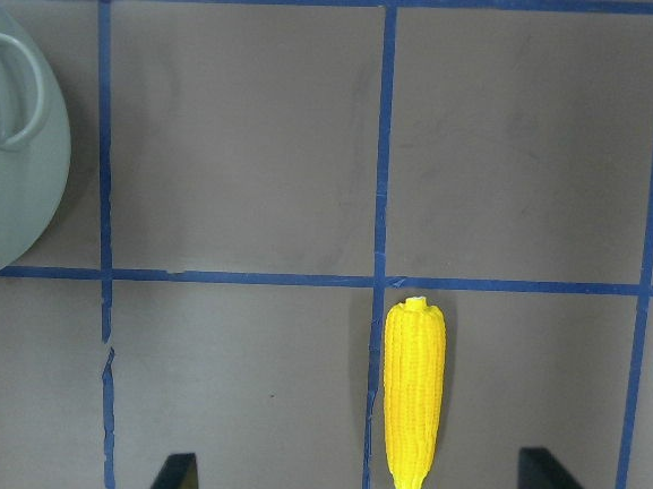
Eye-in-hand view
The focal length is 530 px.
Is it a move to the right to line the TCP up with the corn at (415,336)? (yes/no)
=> Yes
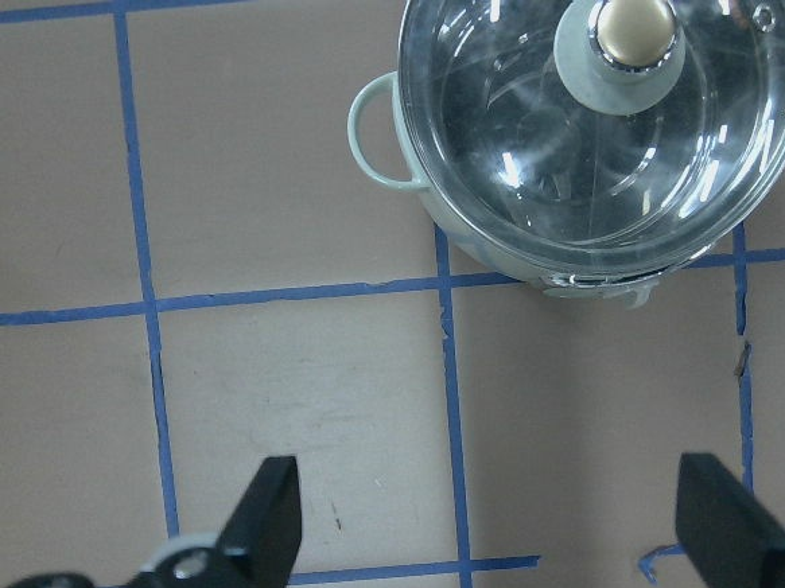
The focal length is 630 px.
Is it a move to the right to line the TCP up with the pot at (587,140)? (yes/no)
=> Yes
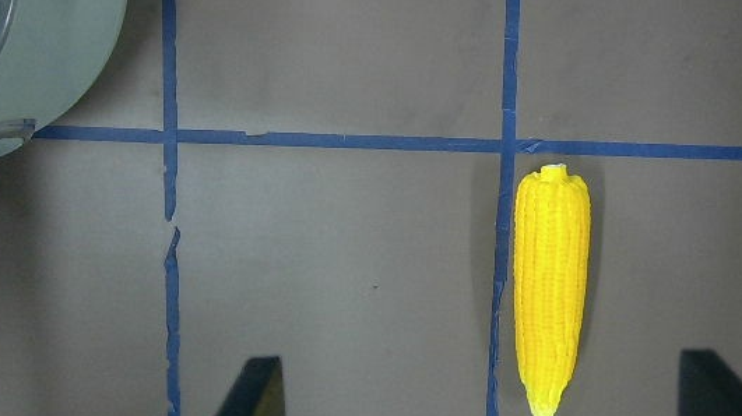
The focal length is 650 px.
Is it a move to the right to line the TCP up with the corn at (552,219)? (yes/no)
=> Yes
